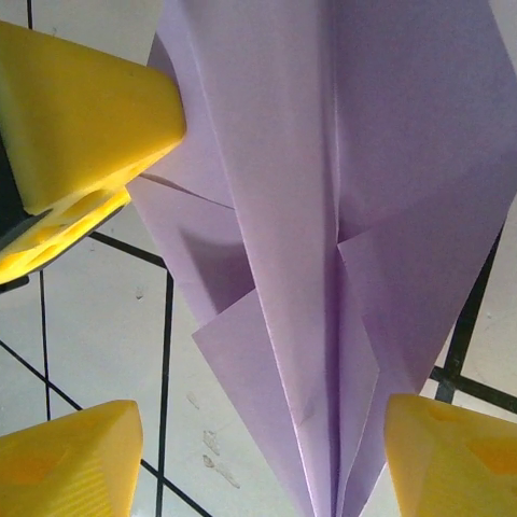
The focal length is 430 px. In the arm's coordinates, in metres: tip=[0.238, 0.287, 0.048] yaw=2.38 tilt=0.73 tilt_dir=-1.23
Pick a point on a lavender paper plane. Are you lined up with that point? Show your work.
Lavender paper plane: at (323, 214)
Where the gripper would land, going straight down: (299, 393)
Gap right in the picture ≈ 0.004 m
Gap up in the picture ≈ 0.044 m
Picture right, in the arm's axes = (cos(yaw), sin(yaw)) = (cos(2.38), sin(2.38)) = (-0.724, 0.690)
Picture up, in the arm's axes = (-sin(yaw), cos(yaw)) = (-0.690, -0.724)
Move = gap right × picture right + gap up × picture up = 0.004 × (-0.724, 0.690) + 0.044 × (-0.690, -0.724) = (-0.033, -0.029) m
Target = tip + move = (0.238, 0.287) + (-0.033, -0.029) = (0.205, 0.258) m
Distance to move = √((-0.033)² + (-0.029)²) = 0.044 m
Lined up (within 0.02 m)? 0.044 ≥ 0.02, so no
